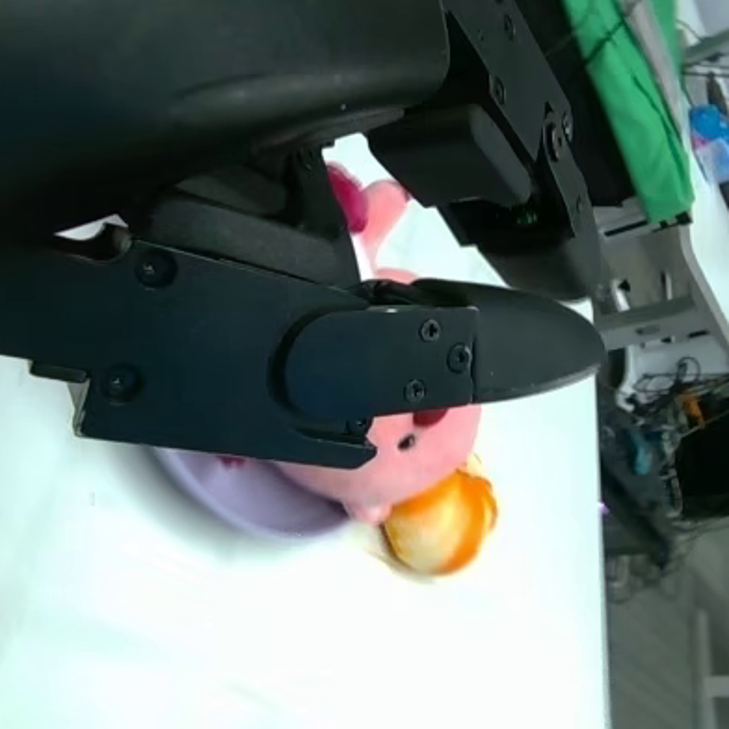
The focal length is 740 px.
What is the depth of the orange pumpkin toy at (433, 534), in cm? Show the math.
Actual span: about 7.5 cm
Opposite edges: (394, 557), (495, 499)
Apparent span = sqrt((495 - 394)^2 + (557 - 499)^2) = 116 px
Depth = focal length * actual span / apparent span = 740 * 7.5 / 116 = 47.8 cm
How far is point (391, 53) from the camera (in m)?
0.080
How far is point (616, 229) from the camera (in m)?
1.177
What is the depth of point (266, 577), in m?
0.372
